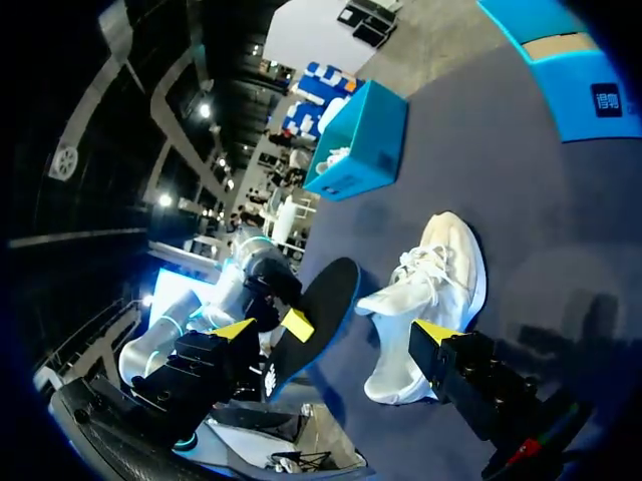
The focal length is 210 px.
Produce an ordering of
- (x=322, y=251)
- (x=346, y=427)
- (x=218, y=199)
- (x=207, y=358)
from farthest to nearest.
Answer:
1. (x=218, y=199)
2. (x=322, y=251)
3. (x=346, y=427)
4. (x=207, y=358)

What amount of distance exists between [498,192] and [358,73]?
5.487 metres

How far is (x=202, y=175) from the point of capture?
606.3 cm

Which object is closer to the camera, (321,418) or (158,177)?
(321,418)

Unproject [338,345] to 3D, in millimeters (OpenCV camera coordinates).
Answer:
(10, 268, 528)

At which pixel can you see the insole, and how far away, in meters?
[322, 307], 0.246 meters

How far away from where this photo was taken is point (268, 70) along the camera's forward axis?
4683 mm

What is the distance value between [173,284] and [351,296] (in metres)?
2.004

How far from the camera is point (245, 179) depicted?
6.321 m

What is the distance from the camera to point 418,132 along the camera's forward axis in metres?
0.452

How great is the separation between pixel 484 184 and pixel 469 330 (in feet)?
0.746

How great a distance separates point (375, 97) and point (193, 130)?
7.522 meters

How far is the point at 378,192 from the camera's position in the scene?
55.9cm

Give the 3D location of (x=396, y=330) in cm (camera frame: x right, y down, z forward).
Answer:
(8.3, 11.2, 25.9)

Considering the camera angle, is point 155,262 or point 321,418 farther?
point 155,262

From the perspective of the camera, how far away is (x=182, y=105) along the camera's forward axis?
387.3cm

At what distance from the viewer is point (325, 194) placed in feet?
2.515

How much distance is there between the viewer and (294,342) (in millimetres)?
249
